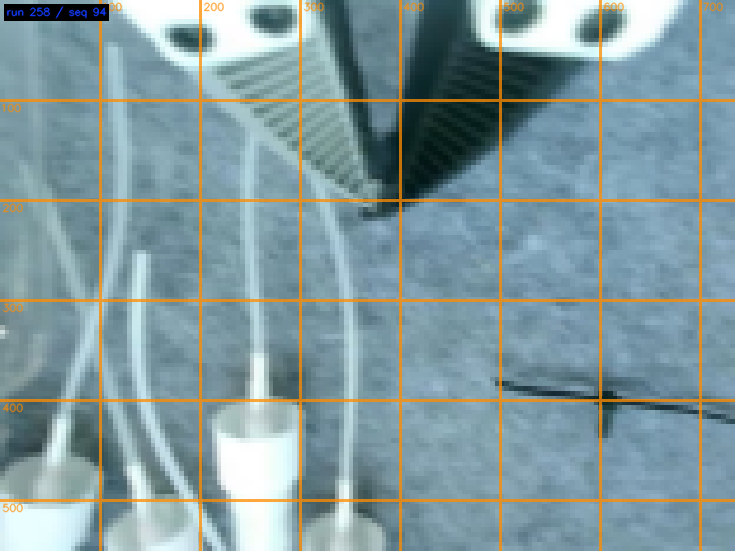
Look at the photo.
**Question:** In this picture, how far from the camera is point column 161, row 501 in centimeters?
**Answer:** Approximately 14.4 centimetres.

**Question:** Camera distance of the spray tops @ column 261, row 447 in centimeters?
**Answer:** 12.6 centimetres or so.

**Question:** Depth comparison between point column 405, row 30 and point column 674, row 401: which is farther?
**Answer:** Looks like point column 674, row 401.

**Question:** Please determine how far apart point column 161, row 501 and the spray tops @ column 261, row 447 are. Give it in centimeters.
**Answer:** My estimate is 4.1 centimetres.

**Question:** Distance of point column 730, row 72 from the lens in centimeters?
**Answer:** About 14.3 centimetres.

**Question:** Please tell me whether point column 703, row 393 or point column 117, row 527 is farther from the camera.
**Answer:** Point column 703, row 393 is further.

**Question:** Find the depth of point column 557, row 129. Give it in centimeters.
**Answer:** That's 14.1 centimetres.

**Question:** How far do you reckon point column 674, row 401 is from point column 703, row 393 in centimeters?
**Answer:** Somewhere around 0.9 centimetres.

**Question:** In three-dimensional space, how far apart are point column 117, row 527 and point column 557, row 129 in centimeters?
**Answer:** I get 15.6 centimetres.

